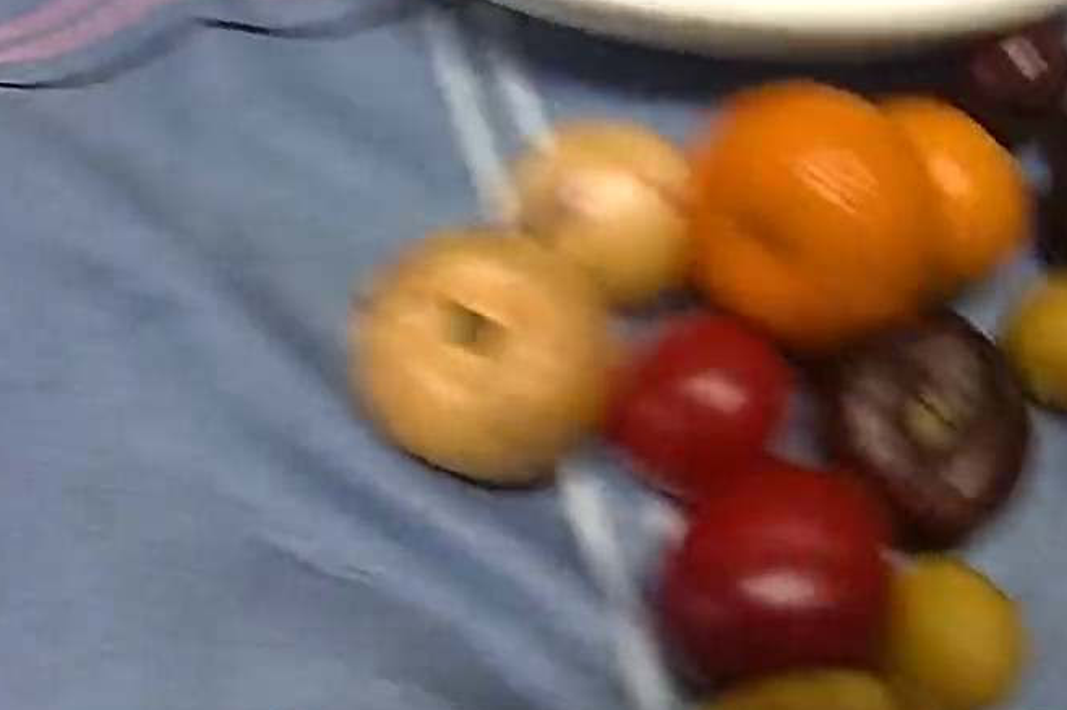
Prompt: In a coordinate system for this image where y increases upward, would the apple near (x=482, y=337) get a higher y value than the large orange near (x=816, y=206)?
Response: No.

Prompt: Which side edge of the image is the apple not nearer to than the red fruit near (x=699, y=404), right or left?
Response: Right.

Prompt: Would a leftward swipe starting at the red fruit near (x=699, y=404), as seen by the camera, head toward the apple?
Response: Yes.

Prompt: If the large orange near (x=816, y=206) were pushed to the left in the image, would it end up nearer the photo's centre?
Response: Yes.

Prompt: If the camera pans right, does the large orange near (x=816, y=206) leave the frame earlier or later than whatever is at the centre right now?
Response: Later.

